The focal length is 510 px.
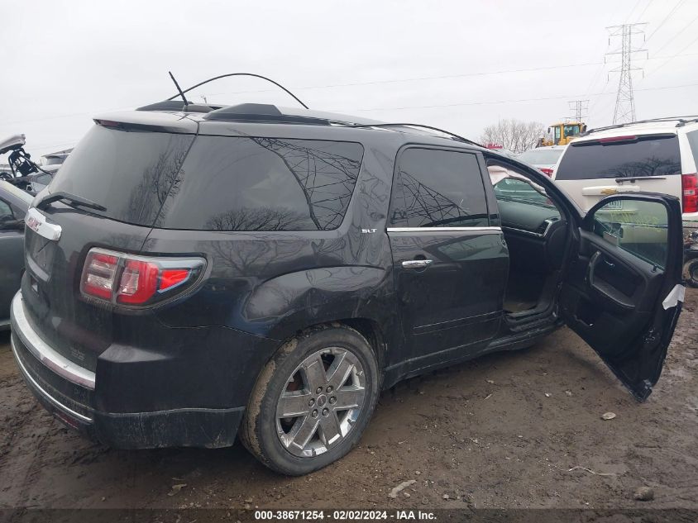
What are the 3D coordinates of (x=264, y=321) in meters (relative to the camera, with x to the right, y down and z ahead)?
(-0.37, 0.26, 2.24)

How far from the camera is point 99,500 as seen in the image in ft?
7.95

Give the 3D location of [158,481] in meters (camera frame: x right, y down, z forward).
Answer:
(-0.95, 1.10, 2.57)

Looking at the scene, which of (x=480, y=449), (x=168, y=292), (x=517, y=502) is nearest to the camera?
(x=168, y=292)

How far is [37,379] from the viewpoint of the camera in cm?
241

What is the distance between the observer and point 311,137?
2.59 metres

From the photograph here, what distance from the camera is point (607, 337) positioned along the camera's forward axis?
3534 mm

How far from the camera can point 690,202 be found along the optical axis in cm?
578

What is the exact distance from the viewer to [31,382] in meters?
2.46

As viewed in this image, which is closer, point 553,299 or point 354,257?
point 354,257

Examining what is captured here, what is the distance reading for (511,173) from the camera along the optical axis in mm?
4554

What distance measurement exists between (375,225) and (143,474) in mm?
1748

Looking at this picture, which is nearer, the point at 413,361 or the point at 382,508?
the point at 382,508

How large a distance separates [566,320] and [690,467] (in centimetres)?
139

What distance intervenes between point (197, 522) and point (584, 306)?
295cm

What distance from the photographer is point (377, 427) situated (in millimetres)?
3101

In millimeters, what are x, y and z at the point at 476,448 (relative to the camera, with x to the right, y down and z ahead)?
(724, 1059, 2904)

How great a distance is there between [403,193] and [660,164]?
4.65 metres

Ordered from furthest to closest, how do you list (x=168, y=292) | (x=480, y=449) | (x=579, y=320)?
1. (x=579, y=320)
2. (x=480, y=449)
3. (x=168, y=292)

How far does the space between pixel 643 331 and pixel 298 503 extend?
2.40 m

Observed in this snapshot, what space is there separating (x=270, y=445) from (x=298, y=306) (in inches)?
27.0

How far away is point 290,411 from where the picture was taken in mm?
2477

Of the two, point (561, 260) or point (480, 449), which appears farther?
point (561, 260)
